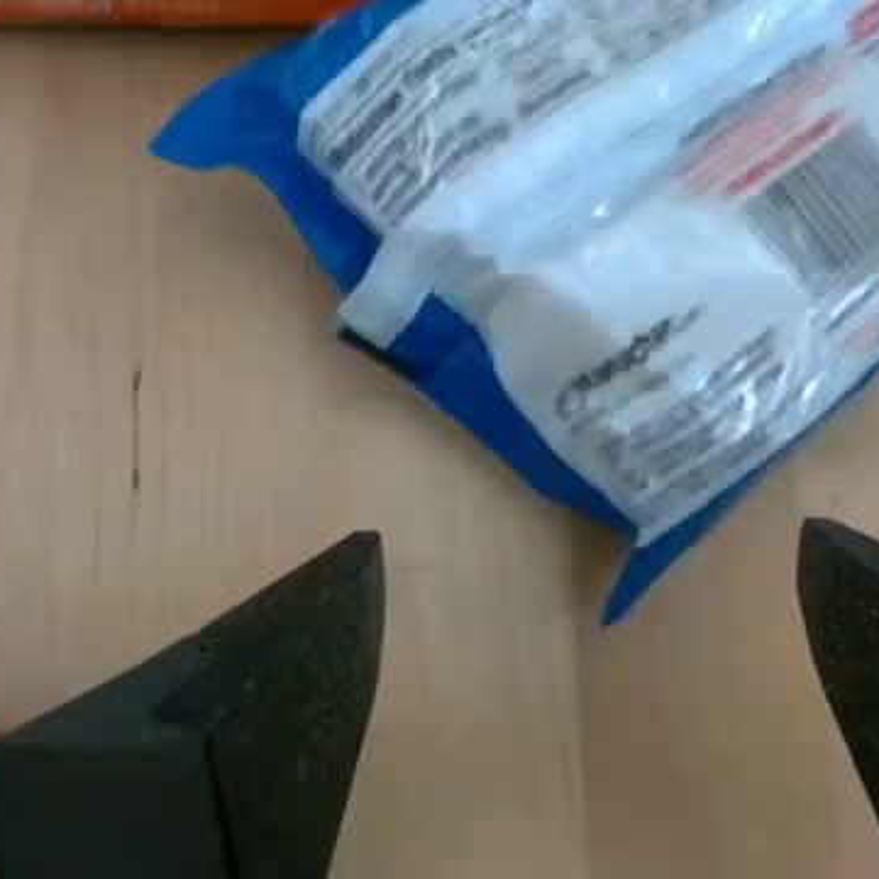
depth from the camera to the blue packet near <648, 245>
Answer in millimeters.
123 mm

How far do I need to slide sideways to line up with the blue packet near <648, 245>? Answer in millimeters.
right 11 mm

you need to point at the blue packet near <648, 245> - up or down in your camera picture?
up

